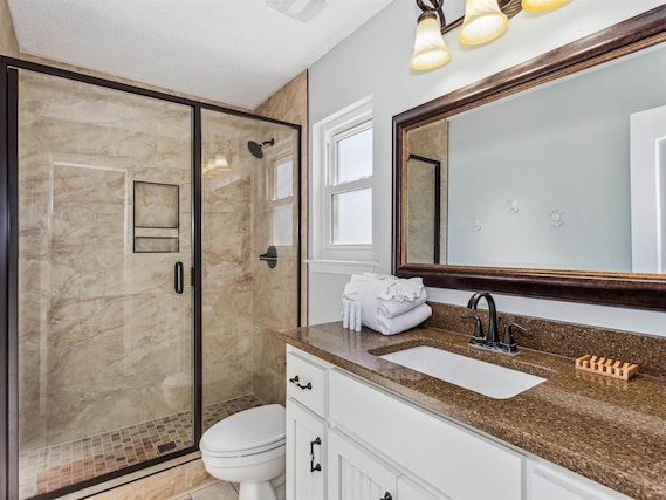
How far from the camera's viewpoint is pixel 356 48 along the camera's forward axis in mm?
1926

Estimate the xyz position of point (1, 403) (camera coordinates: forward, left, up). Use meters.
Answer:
(1.66, 1.45, -0.67)

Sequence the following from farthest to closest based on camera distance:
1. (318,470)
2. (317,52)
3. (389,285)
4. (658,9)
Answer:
(317,52) > (389,285) > (318,470) > (658,9)

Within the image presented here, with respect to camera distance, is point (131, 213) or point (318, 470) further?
point (131, 213)

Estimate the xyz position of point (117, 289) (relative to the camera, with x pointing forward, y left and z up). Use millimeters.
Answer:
(2424, 1379, -256)

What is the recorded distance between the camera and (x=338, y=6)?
5.76 feet

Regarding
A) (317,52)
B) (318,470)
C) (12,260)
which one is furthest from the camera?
(317,52)

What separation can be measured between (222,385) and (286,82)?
2091mm

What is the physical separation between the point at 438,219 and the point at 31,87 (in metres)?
1.98

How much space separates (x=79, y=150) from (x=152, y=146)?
40 centimetres

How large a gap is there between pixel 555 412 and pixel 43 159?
2562 millimetres

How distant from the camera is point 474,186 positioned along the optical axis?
1387 mm

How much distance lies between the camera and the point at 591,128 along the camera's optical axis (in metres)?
1.06

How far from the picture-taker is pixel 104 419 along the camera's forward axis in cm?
233

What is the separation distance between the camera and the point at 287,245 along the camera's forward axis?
2.50 meters

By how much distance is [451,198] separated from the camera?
4.82 ft

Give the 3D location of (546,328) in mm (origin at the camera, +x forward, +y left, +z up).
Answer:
(1125, -656, -241)

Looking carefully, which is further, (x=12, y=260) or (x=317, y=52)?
(x=317, y=52)

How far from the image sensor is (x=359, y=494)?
3.37 feet

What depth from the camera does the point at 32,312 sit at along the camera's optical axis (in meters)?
2.08

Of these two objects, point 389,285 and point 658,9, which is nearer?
point 658,9

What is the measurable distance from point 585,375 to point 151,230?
2372mm

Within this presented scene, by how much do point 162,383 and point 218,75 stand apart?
6.77 feet
